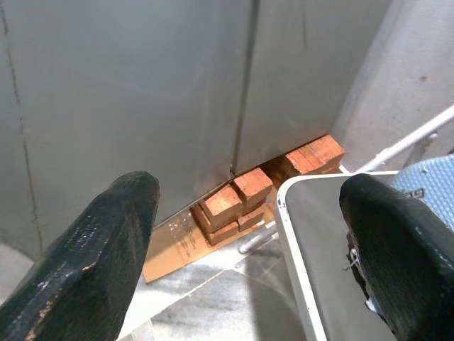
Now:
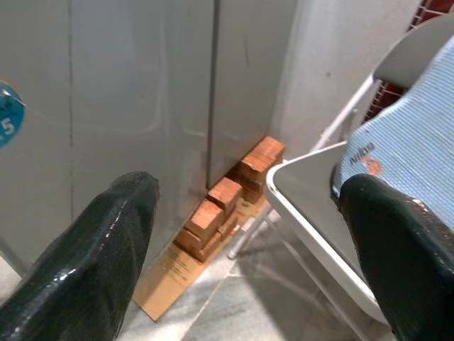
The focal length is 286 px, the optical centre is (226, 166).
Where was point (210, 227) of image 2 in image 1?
[222, 215]
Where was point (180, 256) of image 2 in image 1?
[193, 231]
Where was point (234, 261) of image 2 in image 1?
[243, 257]
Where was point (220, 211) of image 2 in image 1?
[238, 202]
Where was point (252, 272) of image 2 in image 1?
[257, 275]
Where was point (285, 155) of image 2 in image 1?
[343, 162]
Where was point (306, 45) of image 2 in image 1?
[406, 33]
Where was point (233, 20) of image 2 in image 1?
out of view
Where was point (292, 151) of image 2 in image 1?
[352, 160]
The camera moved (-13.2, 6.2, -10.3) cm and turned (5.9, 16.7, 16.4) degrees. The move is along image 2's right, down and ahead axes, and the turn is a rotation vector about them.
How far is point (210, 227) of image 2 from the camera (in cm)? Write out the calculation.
In image 1: (222, 215)
Lens distortion: small
Corrected for the turn = (222, 215) rotated by (-5.9, -16.7, -16.4) degrees = (156, 260)
Parallax in x = 156 - 210 = -54 px
Pixels from centre = 156 - 226 = -70 px
Depth = (focal length · move right - pixels from centre · move ahead) / parallax = (286 · (-13.2) - (-70) · (-10.3)) / (-54) = (-3775.2 - 721) / (-54) = -4496.2 / (-54) = 83.3 cm
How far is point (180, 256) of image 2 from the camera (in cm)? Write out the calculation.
In image 1: (193, 231)
Lens distortion: small
Corrected for the turn = (193, 231) rotated by (-5.9, -16.7, -16.4) degrees = (129, 289)
Parallax in x = 129 - 180 = -51 px
Pixels from centre = 129 - 226 = -97 px
Depth = (focal length · move right - pixels from centre · move ahead) / parallax = (286 · (-13.2) - (-97) · (-10.3)) / (-51) = (-3775.2 - 999.1) / (-51) = -4774.3 / (-51) = 93.6 cm
